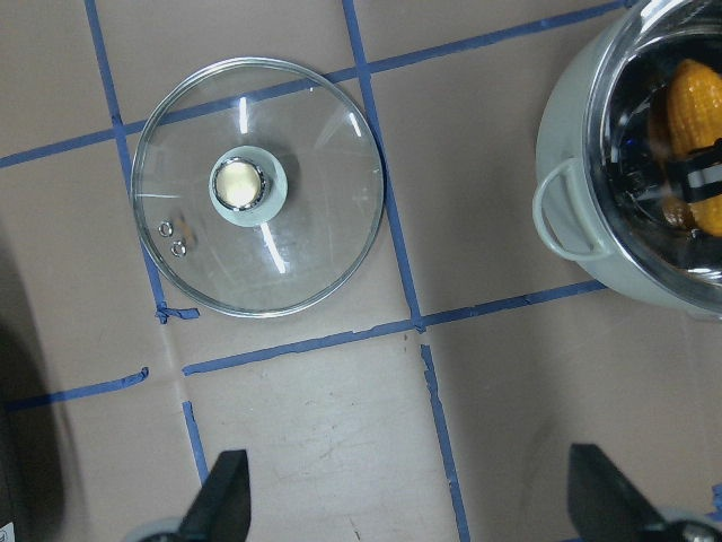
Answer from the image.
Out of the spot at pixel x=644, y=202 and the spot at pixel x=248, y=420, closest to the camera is the spot at pixel x=644, y=202.
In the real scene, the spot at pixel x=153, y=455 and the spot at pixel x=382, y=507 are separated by 23.2 centimeters, point to point.
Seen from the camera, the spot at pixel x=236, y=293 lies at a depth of 49.9 centimeters.
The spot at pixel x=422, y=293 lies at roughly 48.7 centimeters from the camera.
